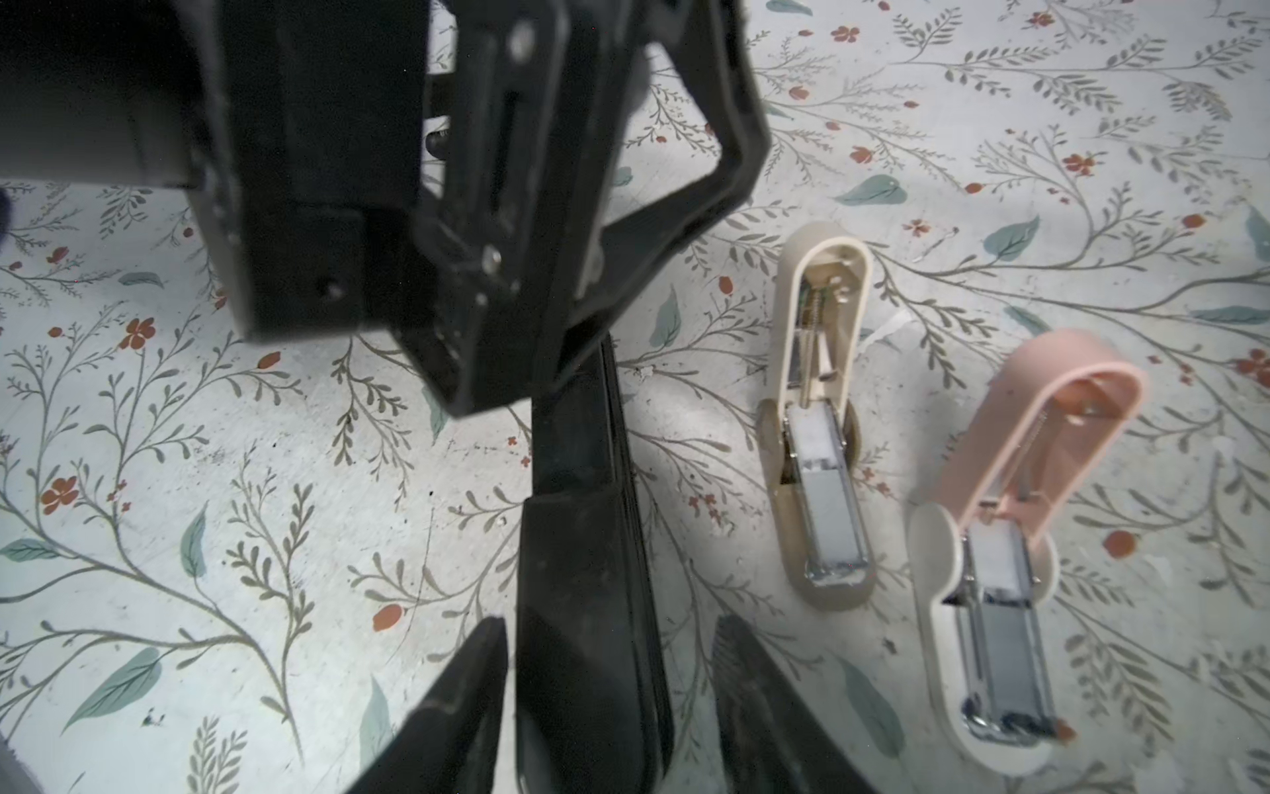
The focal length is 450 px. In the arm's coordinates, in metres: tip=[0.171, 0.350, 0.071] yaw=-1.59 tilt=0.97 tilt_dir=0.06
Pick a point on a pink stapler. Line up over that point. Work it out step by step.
Pink stapler: at (1065, 395)
Spot straight below the gripper: (628, 642)
Error right in the image: about 0.112 m
Error up in the image: about 0.049 m
Image right, in the arm's axes = (cos(yaw), sin(yaw)) = (cos(-1.59), sin(-1.59)) = (-0.019, -1.000)
Image up, in the arm's axes = (-sin(yaw), cos(yaw)) = (1.000, -0.019)
Move = error right * image right + error up * image up = 0.112 * (-0.019, -1.000) + 0.049 * (1.000, -0.019) = (0.047, -0.113) m
New position = tip + move = (0.171, 0.350) + (0.047, -0.113) = (0.218, 0.237) m
Distance to move = sqrt(0.047^2 + (-0.113)^2) = 0.122 m
Already lined up (within 0.02 m)? 0.122 >= 0.02, so no
